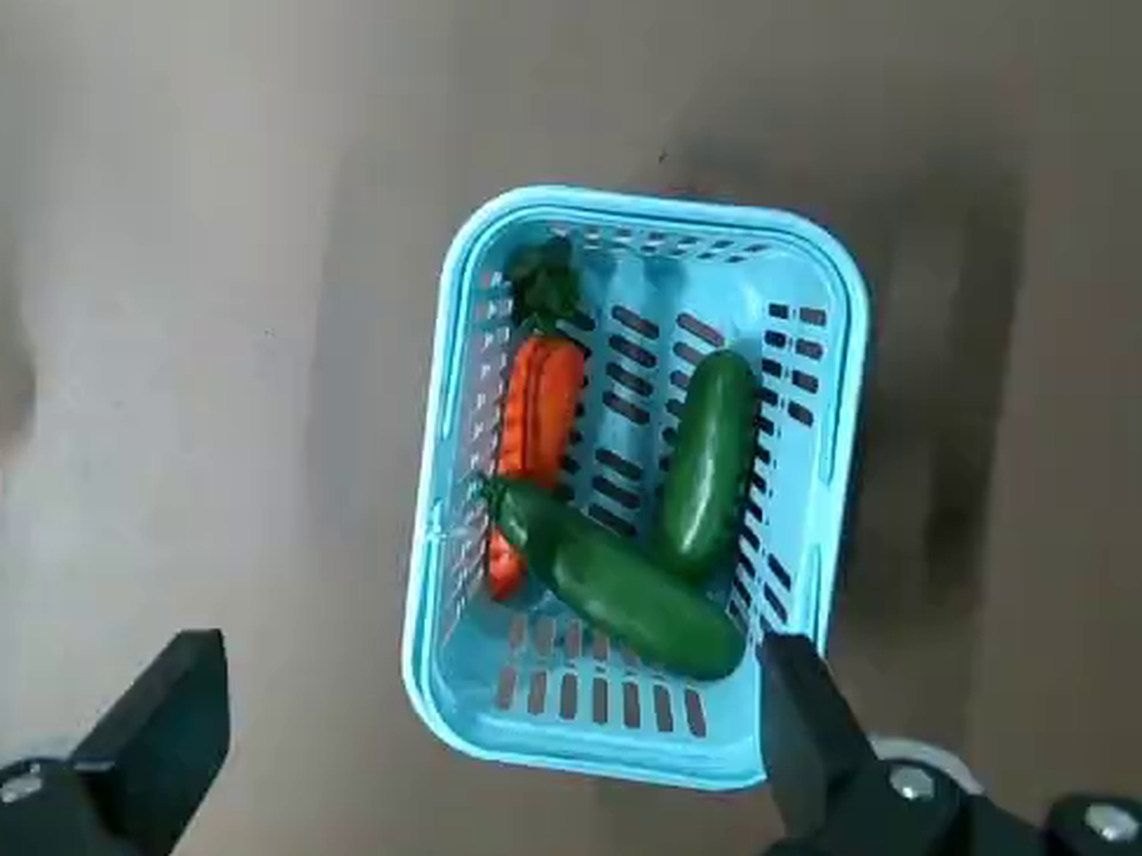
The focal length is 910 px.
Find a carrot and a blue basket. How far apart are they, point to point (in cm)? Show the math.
Carrot: at (549, 364), depth ≈ 53.7 cm
Blue basket: at (517, 683), depth ≈ 48.5 cm
Difference in the image plane ≈ 17.0 cm
Depth difference = 53.7 − 48.5 = 5.2 cm
Total distance = √(difference in the image plane² + depth difference²) = √(17.0² + 5.2²) = 17.8 cm
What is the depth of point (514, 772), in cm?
59.2
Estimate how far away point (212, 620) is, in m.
0.597
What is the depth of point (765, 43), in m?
0.563
